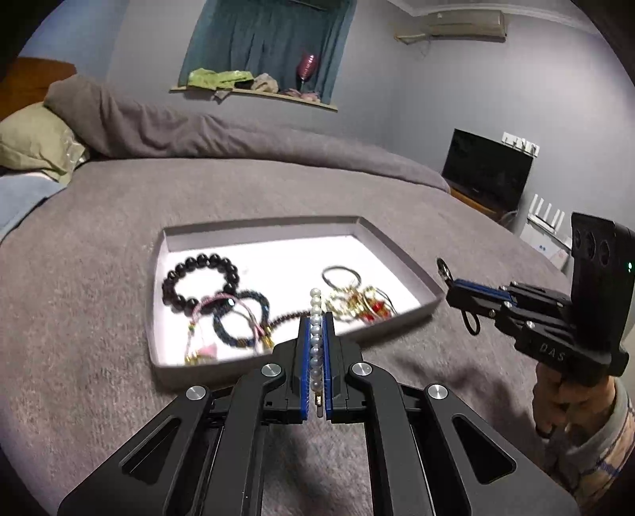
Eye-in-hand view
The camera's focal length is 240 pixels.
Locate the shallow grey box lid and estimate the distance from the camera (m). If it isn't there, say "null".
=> <424, 278>, 0.28 m
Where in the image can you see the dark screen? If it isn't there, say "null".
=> <485, 171>
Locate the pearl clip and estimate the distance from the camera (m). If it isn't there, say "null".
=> <315, 337>, 0.10 m
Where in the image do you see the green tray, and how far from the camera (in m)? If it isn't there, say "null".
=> null
